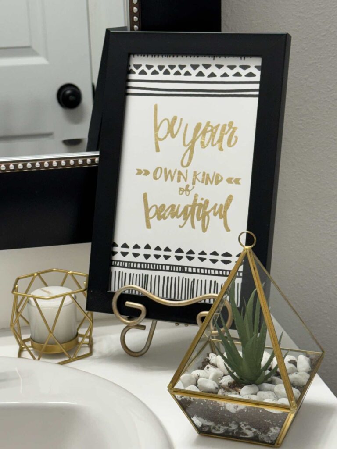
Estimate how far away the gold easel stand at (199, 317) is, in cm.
59.9
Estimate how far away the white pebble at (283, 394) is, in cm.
44.7
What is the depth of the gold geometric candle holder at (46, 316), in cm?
62.4
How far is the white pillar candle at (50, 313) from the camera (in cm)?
62.3
